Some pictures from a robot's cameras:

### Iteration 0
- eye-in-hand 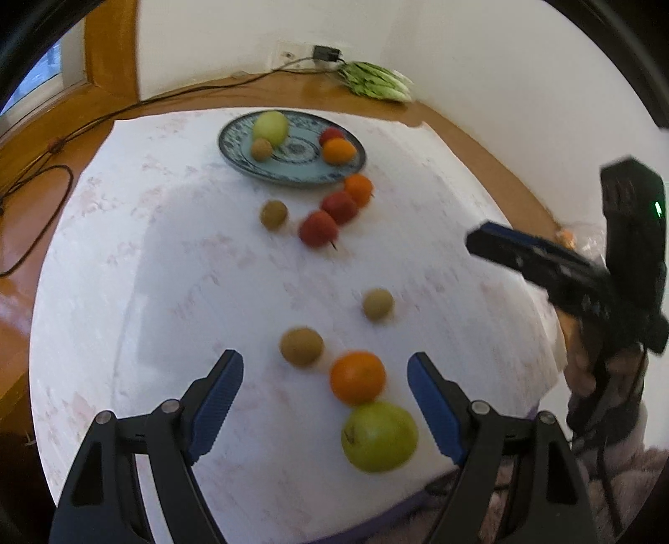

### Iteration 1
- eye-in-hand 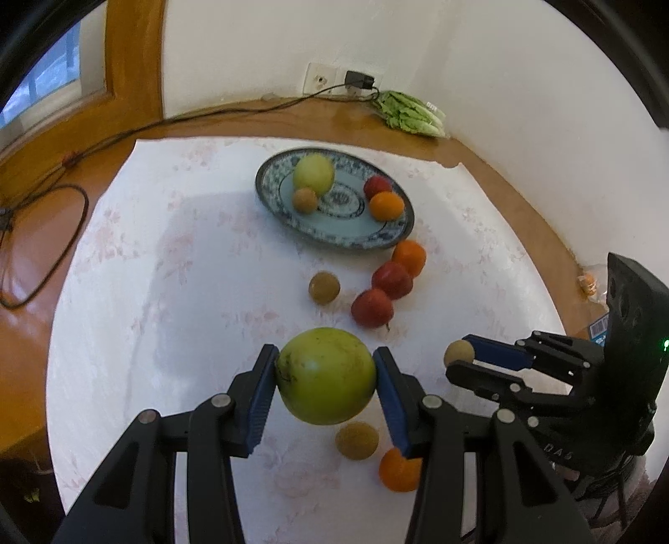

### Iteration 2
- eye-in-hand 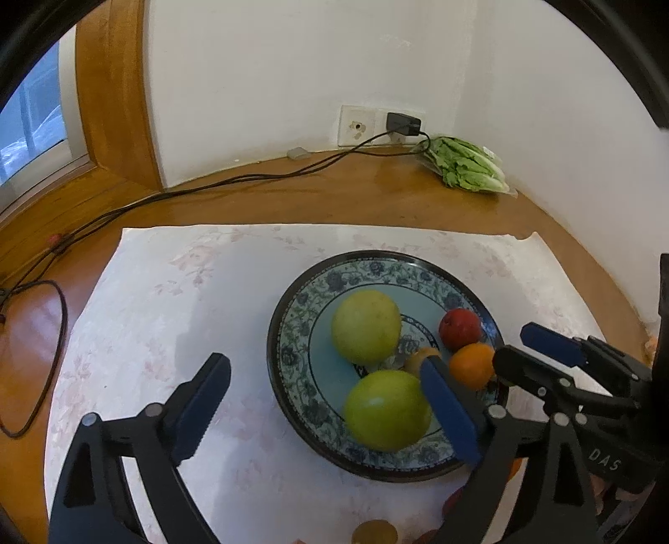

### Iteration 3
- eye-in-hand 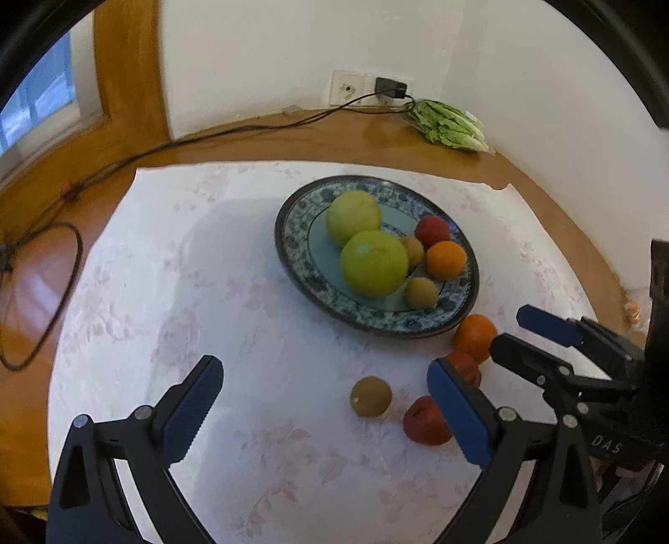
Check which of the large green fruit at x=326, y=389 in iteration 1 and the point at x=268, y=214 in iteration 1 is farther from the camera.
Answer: point at x=268, y=214 in iteration 1
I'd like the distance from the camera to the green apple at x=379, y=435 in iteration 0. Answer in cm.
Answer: 11.4

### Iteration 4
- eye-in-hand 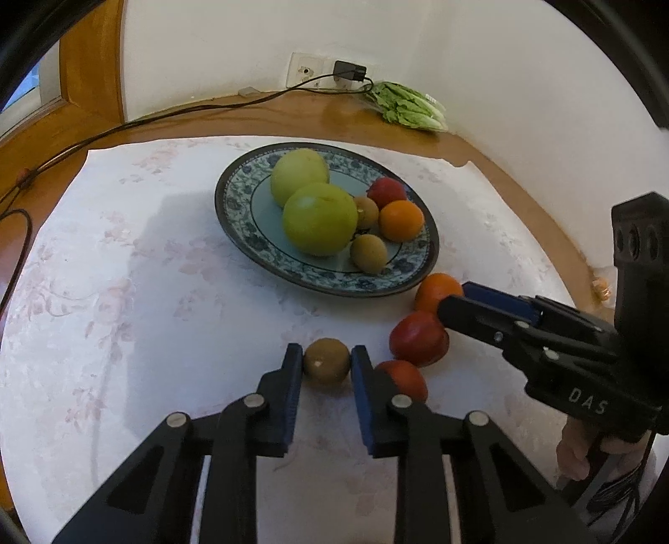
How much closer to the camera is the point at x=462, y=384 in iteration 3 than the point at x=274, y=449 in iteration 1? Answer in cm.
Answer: 5.1
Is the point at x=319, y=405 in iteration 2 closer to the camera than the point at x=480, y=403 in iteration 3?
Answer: no
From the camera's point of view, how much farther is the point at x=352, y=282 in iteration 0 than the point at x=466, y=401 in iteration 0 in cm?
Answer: 13.3
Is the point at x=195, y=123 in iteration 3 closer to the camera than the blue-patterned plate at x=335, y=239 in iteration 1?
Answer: no
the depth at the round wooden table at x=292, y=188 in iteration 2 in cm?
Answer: 33.7
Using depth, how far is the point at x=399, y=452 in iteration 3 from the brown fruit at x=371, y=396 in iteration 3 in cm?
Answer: 4.5
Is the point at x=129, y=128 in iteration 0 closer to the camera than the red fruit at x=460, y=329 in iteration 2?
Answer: no
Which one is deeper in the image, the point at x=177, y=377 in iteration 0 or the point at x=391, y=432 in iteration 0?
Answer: point at x=177, y=377 in iteration 0
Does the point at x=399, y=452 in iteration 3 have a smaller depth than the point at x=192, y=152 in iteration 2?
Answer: yes
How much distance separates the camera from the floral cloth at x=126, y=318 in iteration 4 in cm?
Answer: 11.3
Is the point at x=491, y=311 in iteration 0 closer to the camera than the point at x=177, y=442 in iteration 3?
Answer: no
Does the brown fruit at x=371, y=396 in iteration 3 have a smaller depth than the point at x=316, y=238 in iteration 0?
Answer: yes
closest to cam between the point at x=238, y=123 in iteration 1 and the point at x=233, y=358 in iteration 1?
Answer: point at x=233, y=358 in iteration 1
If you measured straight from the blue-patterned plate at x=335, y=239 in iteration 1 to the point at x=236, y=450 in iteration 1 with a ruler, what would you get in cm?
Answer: 19.4
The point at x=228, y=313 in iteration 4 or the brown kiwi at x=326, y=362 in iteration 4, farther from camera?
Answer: point at x=228, y=313 in iteration 4
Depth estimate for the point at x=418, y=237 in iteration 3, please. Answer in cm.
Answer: 20.7
